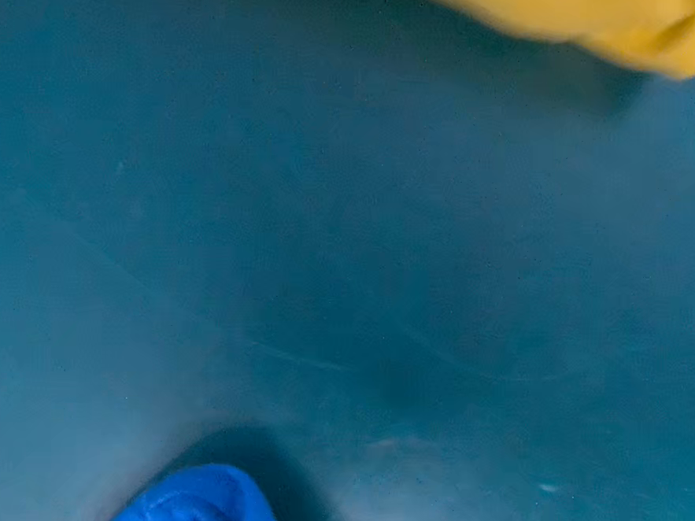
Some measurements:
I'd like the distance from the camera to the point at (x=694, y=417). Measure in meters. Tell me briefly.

0.133 metres from the camera.

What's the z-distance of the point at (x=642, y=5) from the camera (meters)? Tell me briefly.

Around 0.105 metres.

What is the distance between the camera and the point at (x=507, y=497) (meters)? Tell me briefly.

Roughly 0.132 metres.

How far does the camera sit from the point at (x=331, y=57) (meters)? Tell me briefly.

0.133 metres, roughly.

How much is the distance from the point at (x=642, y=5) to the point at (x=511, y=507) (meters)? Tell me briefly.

Roughly 0.111 metres in a straight line.

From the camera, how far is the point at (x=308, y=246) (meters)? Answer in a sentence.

The point at (x=308, y=246) sits about 0.132 metres away.

